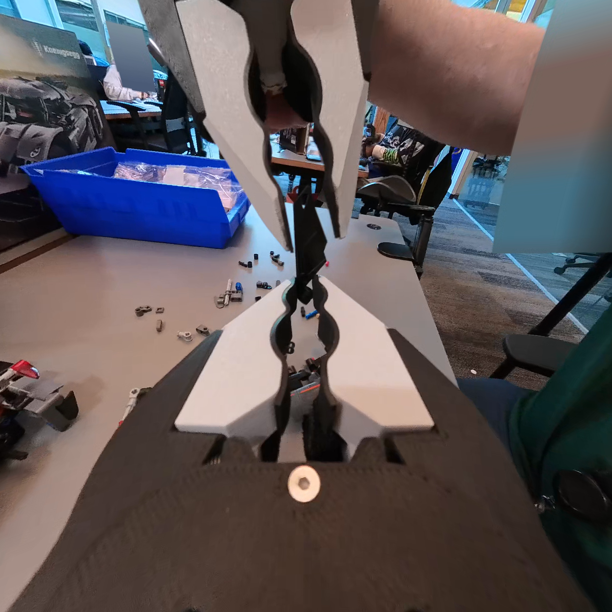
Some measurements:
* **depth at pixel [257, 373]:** 77 millimetres.
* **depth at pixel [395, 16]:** 180 millimetres.
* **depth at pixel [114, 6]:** 4386 millimetres.
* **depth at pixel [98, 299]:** 319 millimetres.
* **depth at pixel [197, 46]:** 101 millimetres.
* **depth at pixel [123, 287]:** 341 millimetres.
